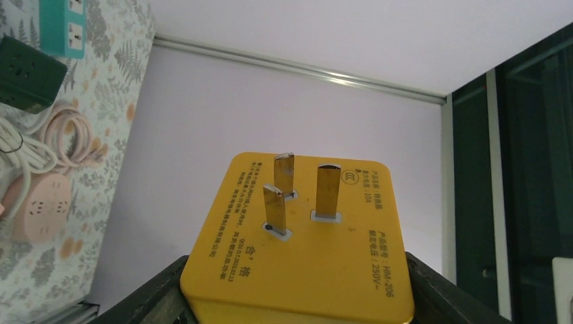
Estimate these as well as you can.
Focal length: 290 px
what correction lines the end effector up with the dark green socket box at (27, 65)? horizontal and vertical

left by 28.0 cm, then up by 3.5 cm

How far are the tips of the gripper jaws from the plug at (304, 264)?

2.0 cm

What is the remaining forward travel for the fingers to reach the dark green socket box?

24.4 cm

